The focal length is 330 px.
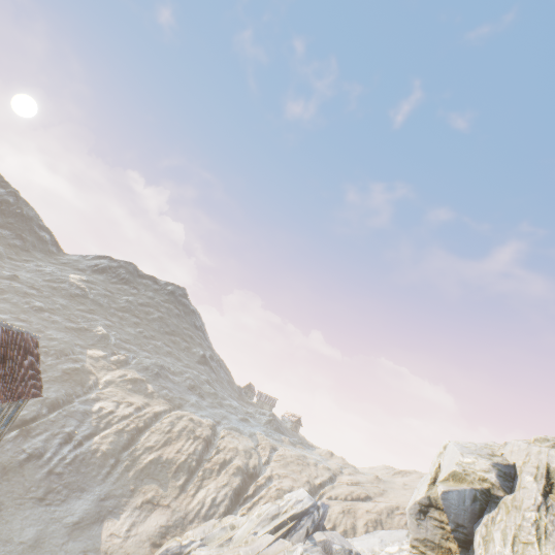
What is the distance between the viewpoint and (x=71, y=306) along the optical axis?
254 ft

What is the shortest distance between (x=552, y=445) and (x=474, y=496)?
607 centimetres

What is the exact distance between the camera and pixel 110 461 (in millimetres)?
39480

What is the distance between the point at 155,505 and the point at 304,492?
53.9 ft

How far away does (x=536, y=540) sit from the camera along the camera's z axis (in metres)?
18.3

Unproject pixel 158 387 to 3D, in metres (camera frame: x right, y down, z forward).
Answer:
(-23.40, 21.22, 64.28)

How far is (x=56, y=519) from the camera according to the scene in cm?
3045

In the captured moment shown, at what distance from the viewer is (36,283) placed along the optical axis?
76591 mm

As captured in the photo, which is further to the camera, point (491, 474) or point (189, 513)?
point (189, 513)

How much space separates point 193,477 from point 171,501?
18.1ft

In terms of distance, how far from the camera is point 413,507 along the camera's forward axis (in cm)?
2706

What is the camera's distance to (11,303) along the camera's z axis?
6142 centimetres

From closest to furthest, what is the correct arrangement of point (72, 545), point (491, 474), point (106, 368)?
point (491, 474), point (72, 545), point (106, 368)

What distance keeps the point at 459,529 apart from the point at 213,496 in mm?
27770

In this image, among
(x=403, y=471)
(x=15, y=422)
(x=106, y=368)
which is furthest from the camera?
(x=403, y=471)

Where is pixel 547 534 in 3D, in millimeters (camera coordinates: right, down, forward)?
(13541, 12956, 18194)

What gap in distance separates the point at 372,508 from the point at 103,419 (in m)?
38.0

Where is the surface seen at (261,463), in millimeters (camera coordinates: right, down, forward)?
(-2814, 29557, 54346)

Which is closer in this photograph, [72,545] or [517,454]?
[517,454]

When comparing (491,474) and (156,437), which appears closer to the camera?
(491,474)

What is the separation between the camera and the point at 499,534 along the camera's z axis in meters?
20.2

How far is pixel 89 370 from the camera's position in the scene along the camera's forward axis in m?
55.2

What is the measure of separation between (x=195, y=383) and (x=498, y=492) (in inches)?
2613
